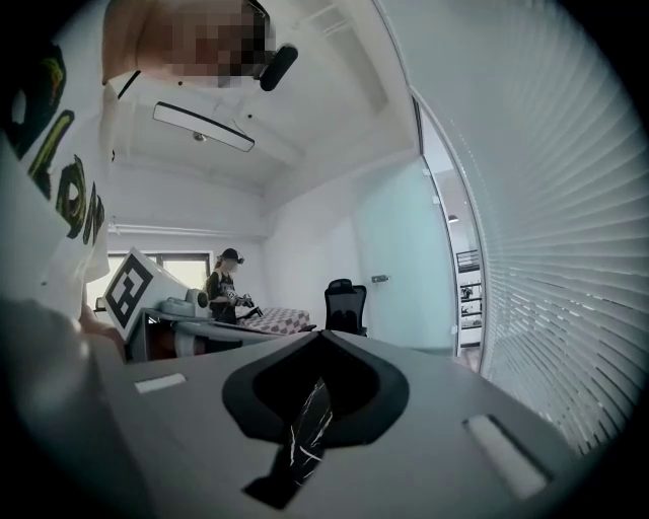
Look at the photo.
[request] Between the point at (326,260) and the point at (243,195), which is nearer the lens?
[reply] The point at (326,260), I think.
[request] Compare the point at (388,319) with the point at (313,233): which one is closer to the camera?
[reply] The point at (388,319) is closer.
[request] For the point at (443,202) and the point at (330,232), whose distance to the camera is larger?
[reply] The farther one is the point at (330,232).
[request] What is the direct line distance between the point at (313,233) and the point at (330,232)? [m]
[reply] 0.30 metres or so.
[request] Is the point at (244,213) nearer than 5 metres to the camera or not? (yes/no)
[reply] yes
